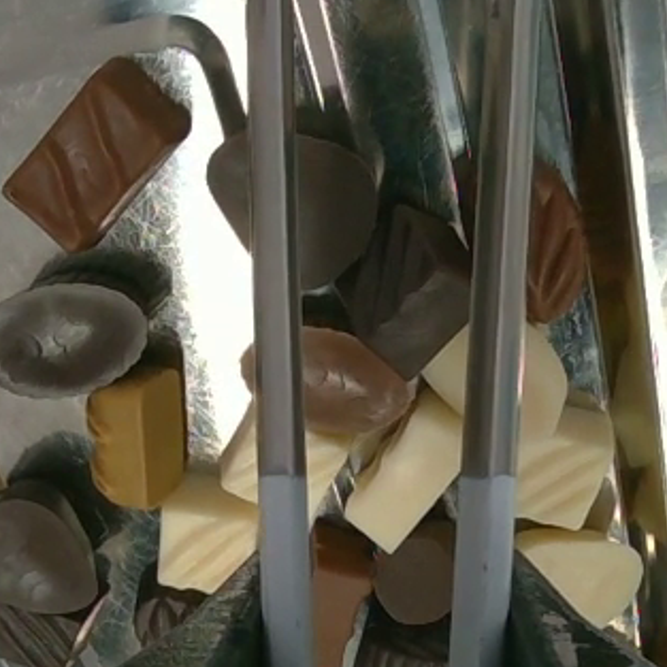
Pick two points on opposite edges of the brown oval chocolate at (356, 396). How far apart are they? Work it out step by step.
True size ≈ 2.1 cm
Edge pixels: (356, 339), (356, 433)
Apparent size = 433 − 339 = 94 px
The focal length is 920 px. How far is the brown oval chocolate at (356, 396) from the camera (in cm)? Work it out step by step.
Depth = focal length × true size ÷ apparent size = 920 × 2.1 ÷ 94 = 20.6 cm
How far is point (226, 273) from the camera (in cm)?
20.5
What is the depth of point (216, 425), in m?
0.222
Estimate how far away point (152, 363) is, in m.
0.209
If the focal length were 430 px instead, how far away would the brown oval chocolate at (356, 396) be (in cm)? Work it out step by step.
Depth = focal length × true size ÷ apparent size = 430 × 2.1 ÷ 94 = 9.6 cm
